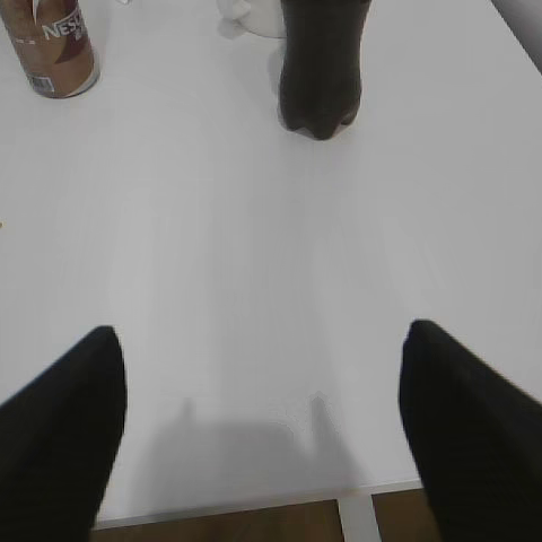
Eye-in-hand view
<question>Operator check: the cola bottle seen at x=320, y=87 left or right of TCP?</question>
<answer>right</answer>
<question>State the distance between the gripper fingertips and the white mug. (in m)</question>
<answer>0.429</answer>
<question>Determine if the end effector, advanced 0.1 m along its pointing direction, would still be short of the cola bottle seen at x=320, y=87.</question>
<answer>Yes</answer>
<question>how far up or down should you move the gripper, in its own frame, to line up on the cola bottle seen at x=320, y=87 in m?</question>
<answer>up by 0.018</answer>
